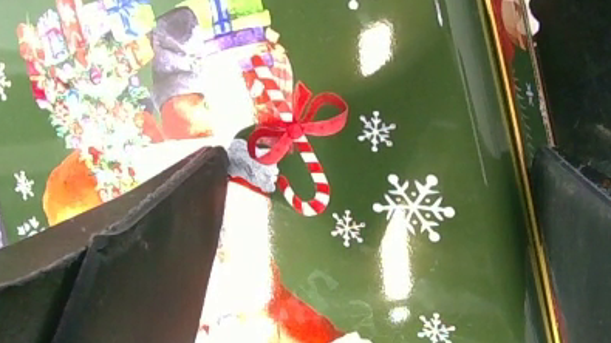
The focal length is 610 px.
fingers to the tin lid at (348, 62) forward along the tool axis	0.6 centimeters.
